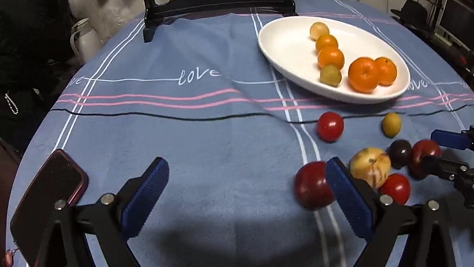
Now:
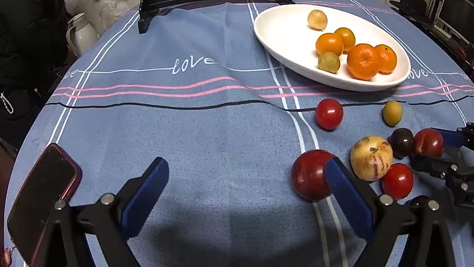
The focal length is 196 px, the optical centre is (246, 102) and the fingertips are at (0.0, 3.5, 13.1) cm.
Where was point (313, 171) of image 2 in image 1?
[315, 181]
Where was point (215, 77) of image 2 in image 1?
[220, 90]
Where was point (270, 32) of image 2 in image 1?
[274, 44]
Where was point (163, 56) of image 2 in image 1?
[168, 67]
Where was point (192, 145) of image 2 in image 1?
[198, 156]
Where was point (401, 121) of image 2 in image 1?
[400, 132]
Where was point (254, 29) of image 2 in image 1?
[258, 41]
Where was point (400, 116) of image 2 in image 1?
[399, 128]
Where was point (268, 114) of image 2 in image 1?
[271, 127]
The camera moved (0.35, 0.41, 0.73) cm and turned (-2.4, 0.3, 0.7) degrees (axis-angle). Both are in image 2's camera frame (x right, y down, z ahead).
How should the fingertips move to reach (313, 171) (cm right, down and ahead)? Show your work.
In image 1: (315, 181)
Lens distortion: too large to triangulate
Estimated depth ≈ 11.8 cm
Right of the camera ≈ 4.4 cm
Down from the camera ≈ 4.5 cm
Offset = (right, down, depth) - fingertips = (4.4, 4.5, 11.8) - (0.0, 3.5, 13.1) = (4.4, 1.0, -1.3) cm
Between the fingers? maybe
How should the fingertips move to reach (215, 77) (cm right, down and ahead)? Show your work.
In image 1: (220, 90)
Lens distortion: small
Corrected for the turn = (220, 90) rotated by (2.4, -0.3, -0.7) degrees = (219, 82)
Disparity in y = 82 - 77 = 5 px, too small to triangulate
Estimated depth ≈ 22.0 cm
Right of the camera = (x - centre x) · depth / focal length = (215 - 246) · 22.0 / 196 = -3.5 cm
Down from the camera = (y - centre y) · depth / focal length = (77 - 102) · 22.0 / 196 = -2.8 cm
Offset = (right, down, depth) - fingertips = (-3.5, -2.8, 22.0) - (0.0, 3.5, 13.1) = (-3.5, -6.3, 8.9) cm
Between the fingers? no
